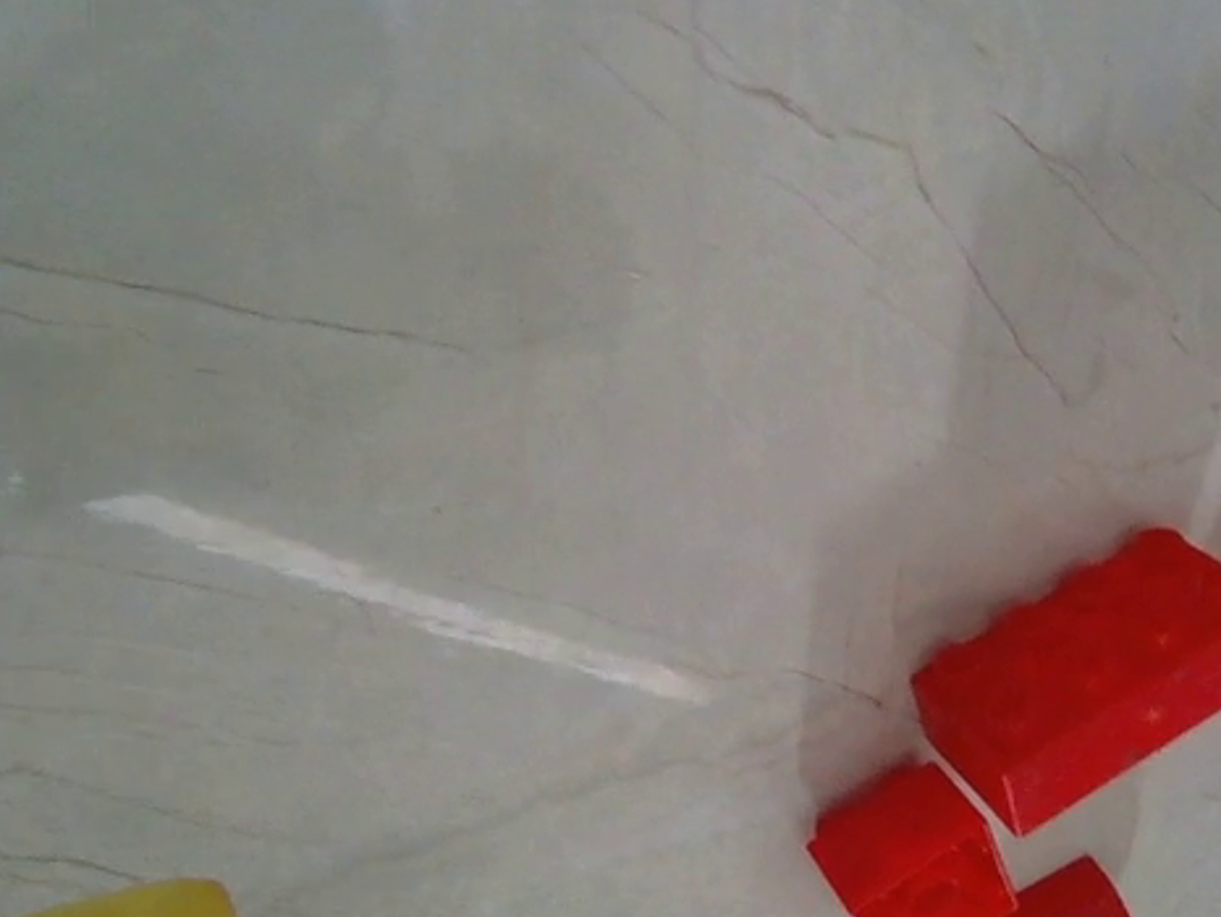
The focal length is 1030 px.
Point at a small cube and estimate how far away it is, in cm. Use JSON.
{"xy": [905, 852], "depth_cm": 19.5}
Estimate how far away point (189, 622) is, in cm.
14.1
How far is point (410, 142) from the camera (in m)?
0.126
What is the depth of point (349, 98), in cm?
12.1
